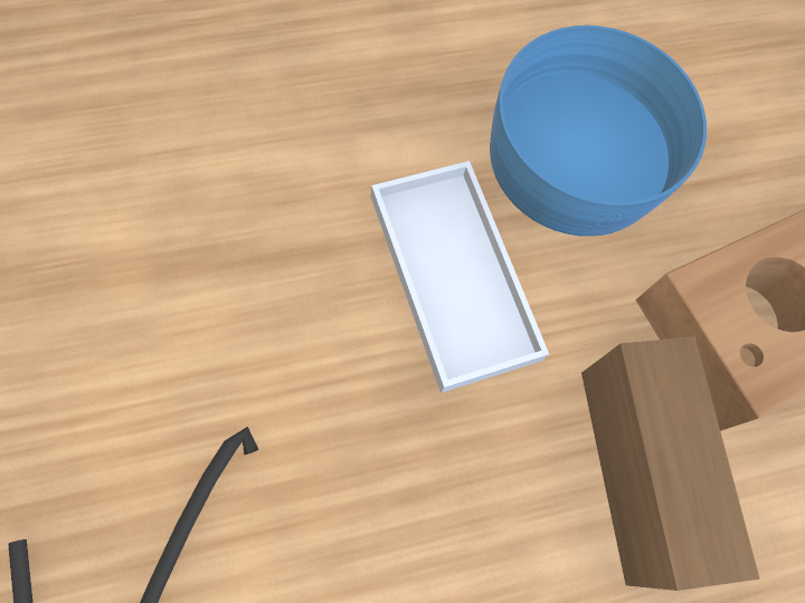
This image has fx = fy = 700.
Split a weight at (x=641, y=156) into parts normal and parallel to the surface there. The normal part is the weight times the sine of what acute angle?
90°
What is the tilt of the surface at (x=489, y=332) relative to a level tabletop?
0°
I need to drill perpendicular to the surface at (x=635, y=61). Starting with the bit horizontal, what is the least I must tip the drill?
4°
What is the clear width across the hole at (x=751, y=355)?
1.0 cm
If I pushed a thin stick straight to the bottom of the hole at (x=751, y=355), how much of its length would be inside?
0.6 cm
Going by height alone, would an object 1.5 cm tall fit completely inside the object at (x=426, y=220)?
no
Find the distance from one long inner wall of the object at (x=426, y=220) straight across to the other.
4.2 cm
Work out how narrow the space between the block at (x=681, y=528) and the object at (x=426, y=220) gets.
1.8 cm
